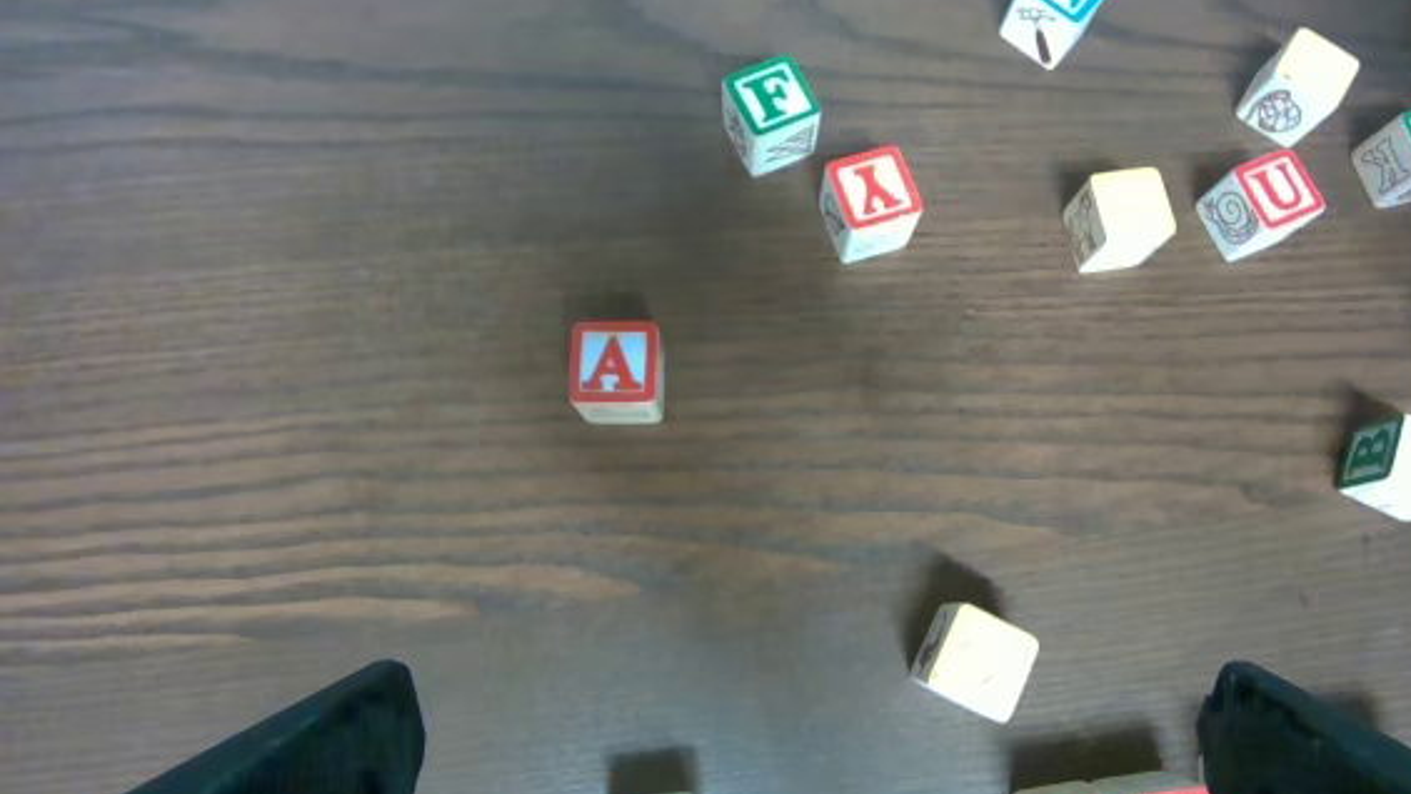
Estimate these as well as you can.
Where would you grab the pale cube at (1407, 468), its right or left side, to pull it out toward the nearest side edge of the image? Answer: Right
If this image were projected onto a see-through screen, is the pale cube at (1407, 468) on the left or right for viewers behind the screen? Answer: Left
